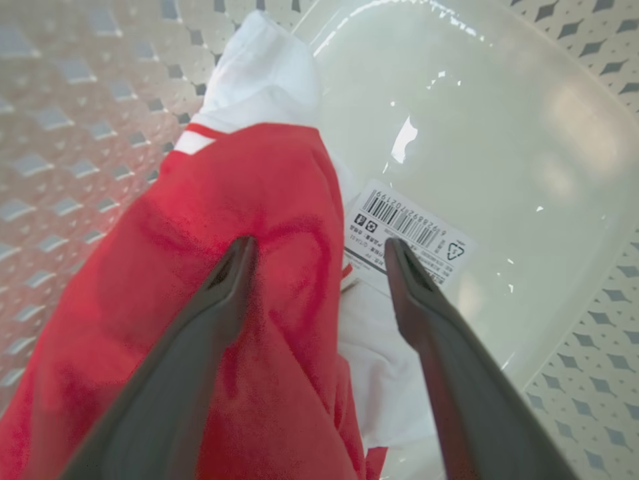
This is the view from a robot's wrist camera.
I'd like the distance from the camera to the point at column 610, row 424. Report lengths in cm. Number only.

13.9

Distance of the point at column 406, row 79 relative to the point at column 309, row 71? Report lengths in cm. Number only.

5.2

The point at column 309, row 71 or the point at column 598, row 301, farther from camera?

point at column 598, row 301

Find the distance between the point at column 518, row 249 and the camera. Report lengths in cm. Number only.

17.8

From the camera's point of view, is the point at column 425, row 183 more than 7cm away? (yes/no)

Yes.

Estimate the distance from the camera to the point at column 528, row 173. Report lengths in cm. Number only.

17.0

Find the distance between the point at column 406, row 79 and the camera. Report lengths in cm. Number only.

15.8

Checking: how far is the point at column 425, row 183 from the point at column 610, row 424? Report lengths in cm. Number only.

13.3

